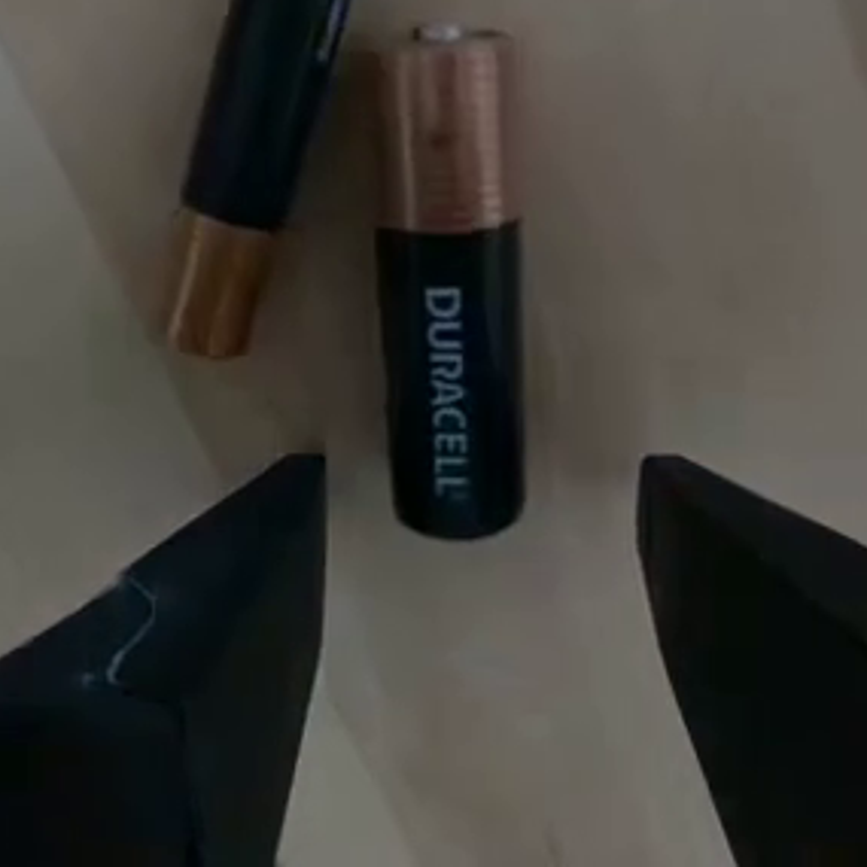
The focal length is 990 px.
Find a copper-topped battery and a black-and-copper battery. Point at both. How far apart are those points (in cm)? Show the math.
Copper-topped battery: pixel (445, 153), depth ≈ 8.8 cm
Black-and-copper battery: pixel (451, 247), depth ≈ 9.0 cm
Offset across the image ≈ 0.8 cm
Depth offset = 9.0 - 8.8 = 0.2 cm
Total distance = √(offset across the image² + depth offset²) = √(0.8² + 0.2²) = 0.8 cm
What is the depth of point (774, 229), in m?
0.105
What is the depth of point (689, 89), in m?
0.099
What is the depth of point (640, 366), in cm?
10.9
